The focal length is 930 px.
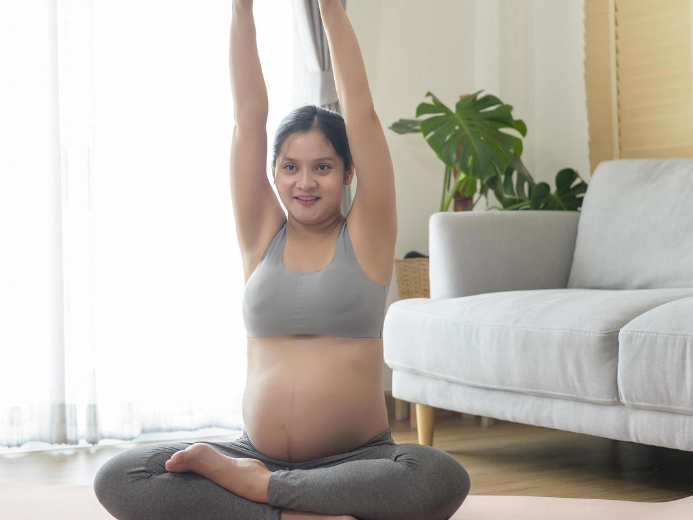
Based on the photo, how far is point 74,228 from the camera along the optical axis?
316 cm

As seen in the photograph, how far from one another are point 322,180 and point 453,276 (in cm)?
118

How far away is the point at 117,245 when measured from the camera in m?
3.24

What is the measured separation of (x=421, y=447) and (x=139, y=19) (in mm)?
2139

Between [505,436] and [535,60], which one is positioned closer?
[505,436]

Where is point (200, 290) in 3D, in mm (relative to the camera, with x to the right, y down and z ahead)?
(-525, 110, 3344)

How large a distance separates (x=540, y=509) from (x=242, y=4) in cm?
127

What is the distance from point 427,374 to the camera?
2823 millimetres

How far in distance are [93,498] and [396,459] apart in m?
0.87

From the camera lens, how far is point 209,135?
3376 mm

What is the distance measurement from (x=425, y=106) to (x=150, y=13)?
110cm

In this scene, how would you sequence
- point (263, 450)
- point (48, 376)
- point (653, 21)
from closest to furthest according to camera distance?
point (263, 450) < point (48, 376) < point (653, 21)

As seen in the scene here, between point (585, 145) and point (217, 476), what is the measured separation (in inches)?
106

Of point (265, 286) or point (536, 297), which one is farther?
point (536, 297)

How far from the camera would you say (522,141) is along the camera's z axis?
3977 mm

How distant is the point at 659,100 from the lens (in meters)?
3.63

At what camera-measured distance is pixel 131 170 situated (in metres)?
3.26

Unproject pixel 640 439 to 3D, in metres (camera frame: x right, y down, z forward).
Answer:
(0.68, 0.42, 2.17)

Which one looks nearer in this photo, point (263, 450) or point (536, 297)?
point (263, 450)

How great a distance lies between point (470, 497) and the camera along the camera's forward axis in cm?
223

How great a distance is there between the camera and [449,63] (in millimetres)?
4123

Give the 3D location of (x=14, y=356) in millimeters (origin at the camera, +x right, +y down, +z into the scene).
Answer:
(-1089, 317, 3038)

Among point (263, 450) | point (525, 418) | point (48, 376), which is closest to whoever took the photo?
point (263, 450)
